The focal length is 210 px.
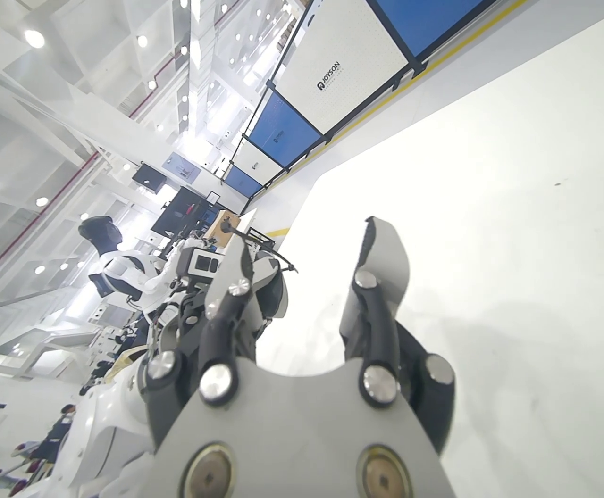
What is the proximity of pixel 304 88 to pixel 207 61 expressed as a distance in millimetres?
3416

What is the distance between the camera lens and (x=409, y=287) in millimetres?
250

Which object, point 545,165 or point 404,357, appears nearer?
point 404,357

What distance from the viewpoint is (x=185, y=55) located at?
419.0 centimetres

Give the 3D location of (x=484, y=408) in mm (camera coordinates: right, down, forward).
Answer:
(123, 128, 154)

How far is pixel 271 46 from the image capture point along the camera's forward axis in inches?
175.71

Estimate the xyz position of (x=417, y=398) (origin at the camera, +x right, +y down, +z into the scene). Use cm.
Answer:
(3.1, 5.0, 6.4)

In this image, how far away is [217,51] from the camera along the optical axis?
4456mm

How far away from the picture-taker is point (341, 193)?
0.509 meters

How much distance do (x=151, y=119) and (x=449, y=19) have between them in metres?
5.241

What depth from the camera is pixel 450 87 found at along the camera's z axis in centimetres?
153.1

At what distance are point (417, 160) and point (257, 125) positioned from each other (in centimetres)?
337.5

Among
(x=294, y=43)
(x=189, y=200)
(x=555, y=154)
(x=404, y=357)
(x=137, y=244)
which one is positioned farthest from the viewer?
(x=137, y=244)

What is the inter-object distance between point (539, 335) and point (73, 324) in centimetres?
602.0

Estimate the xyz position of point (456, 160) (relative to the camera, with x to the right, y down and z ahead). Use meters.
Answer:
(0.193, -0.102, 0.291)

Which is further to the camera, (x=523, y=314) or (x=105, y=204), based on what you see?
(x=105, y=204)

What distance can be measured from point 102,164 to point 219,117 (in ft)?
8.113

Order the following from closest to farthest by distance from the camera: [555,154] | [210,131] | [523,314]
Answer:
[523,314]
[555,154]
[210,131]

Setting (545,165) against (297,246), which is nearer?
(545,165)

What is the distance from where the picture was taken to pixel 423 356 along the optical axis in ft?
0.235

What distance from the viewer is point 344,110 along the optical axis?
99.04 inches

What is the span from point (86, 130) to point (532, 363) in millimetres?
4816

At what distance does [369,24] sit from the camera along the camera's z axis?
1.804m
